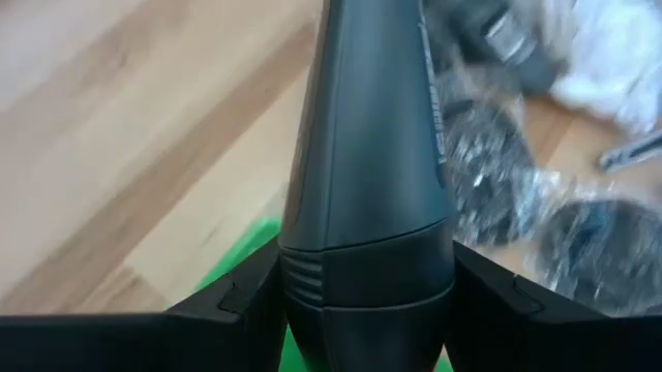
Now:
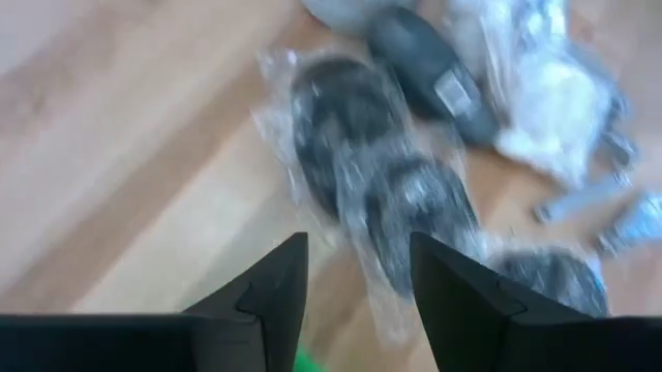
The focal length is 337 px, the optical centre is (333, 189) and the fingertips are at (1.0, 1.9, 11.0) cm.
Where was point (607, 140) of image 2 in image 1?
out of view
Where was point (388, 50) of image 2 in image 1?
[440, 1]
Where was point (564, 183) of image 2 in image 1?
[630, 127]
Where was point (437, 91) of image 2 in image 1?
[487, 37]
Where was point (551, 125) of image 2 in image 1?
[614, 66]
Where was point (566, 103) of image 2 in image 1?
[631, 42]
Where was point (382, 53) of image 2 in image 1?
[434, 3]
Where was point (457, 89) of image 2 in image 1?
[508, 35]
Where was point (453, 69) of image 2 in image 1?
[504, 15]
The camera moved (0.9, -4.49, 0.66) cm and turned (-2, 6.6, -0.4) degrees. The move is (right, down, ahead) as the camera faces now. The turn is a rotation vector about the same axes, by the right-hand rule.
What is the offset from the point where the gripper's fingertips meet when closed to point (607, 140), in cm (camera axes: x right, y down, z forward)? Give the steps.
Same point in image 1: out of view, so can't triangulate
Depth: about 26.5 cm
Right of the camera: about 22.0 cm
Down from the camera: about -4.0 cm
From the fingertips = (right, down, depth) - fingertips = (22.0, -4.0, 26.5) - (1.0, 1.9, 11.0) = (21.0, -5.9, 15.5) cm
Between the fingers? no
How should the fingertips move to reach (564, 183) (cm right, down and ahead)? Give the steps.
Same point in image 1: (630, 127)
Lens distortion: small
With the camera's turn undone = (630, 127) rotated by (2, -6.6, 0.4) degrees = (569, 122)
Disparity in y = 122 - 183 = -61 px
Pixels from centre = 122 - 189 = -67 px
Depth = (focal length * move down - pixels from centre * move ahead) / disparity = (337 * (-4.49) - (-67) * 0.66) / (-61) = (-1513.13 - (-44.22)) / (-61) = -1468.91 / (-61) = 24.1 cm
Right of the camera: about 16.8 cm
Down from the camera: about -0.4 cm
From the fingertips = (right, down, depth) - fingertips = (16.8, -0.4, 24.1) - (1.0, 1.9, 11.0) = (15.8, -2.3, 13.1) cm
Between the fingers? no
